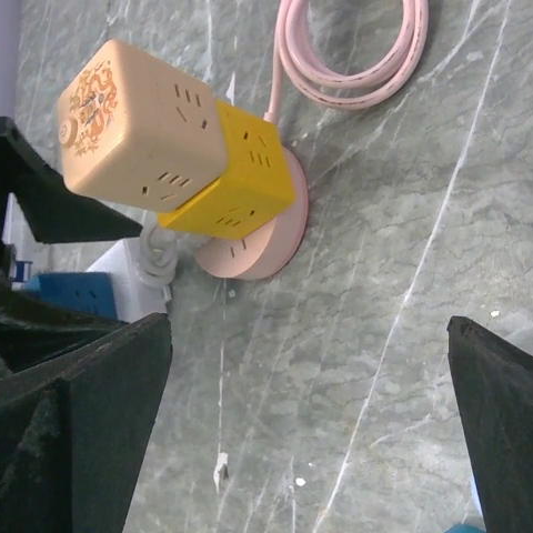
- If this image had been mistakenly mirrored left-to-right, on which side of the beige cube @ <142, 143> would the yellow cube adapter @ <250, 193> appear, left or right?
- Left.
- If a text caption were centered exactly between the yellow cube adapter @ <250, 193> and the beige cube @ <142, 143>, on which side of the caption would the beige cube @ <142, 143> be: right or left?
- Left.
